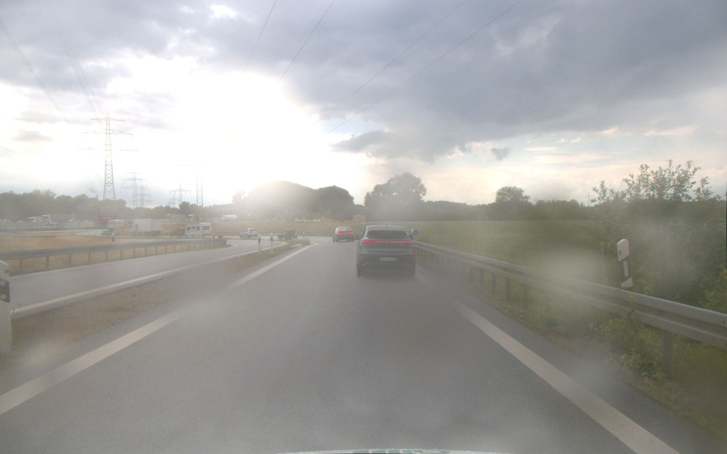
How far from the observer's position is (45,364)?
7.05m

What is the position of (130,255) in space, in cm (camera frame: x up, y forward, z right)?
(-167, 3362, -1317)

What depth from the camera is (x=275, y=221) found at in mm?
32433

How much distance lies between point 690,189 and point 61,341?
39.9 ft

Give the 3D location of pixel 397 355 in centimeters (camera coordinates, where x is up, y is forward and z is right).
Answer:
(-148, 713, 33)

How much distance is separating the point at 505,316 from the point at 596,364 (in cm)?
406

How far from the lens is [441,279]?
1738 centimetres

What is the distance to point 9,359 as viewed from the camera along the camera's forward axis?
6.72m

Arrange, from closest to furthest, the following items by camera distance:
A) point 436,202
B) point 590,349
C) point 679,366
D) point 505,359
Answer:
point 679,366 → point 505,359 → point 590,349 → point 436,202

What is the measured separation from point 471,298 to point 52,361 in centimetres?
813

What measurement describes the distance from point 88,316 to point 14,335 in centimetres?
330

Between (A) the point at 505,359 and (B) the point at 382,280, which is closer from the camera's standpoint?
(A) the point at 505,359

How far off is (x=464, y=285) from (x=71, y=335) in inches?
389

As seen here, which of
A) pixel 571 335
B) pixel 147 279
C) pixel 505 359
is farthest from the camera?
pixel 147 279

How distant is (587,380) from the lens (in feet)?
19.7

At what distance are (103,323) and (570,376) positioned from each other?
7073 mm

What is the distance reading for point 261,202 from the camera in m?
32.3

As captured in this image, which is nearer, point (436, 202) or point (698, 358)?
point (698, 358)

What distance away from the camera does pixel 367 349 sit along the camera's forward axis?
7.61 meters

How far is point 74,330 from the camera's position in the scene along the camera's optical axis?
28.1 feet

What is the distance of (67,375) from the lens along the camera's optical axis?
6.11 m

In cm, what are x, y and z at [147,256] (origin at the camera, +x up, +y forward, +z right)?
(-175, 3351, -1215)
